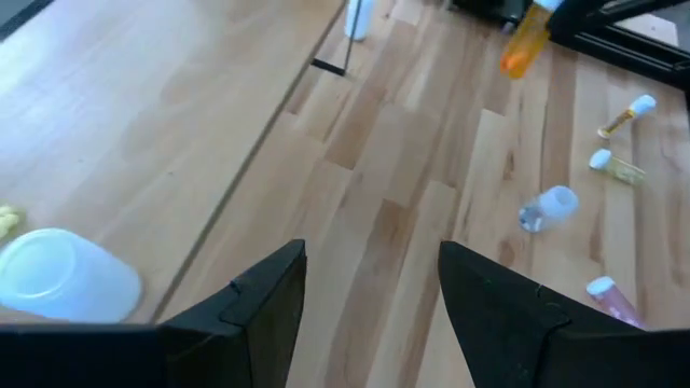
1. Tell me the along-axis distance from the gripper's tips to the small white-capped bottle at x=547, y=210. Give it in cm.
roughly 25.0 centimetres
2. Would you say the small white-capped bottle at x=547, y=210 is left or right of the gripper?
right
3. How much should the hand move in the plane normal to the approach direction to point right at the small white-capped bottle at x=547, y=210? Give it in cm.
20.4 centimetres to the right, 8.6 centimetres down
